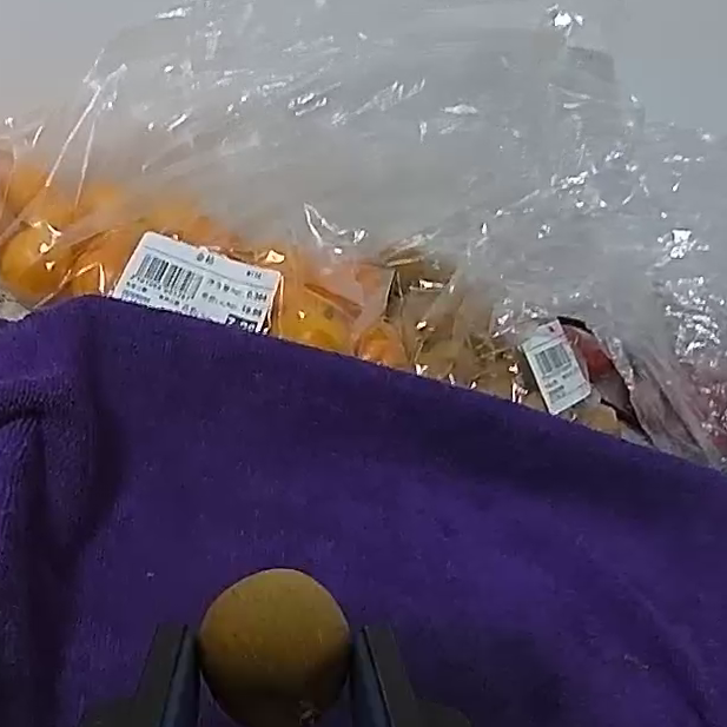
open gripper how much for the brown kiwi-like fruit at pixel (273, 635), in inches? about 1.0 in
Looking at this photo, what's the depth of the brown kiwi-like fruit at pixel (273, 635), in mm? about 114 mm
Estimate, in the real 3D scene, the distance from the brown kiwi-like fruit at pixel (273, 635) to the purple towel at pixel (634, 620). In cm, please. about 17.6 cm
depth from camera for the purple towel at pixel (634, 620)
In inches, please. about 9.1 in
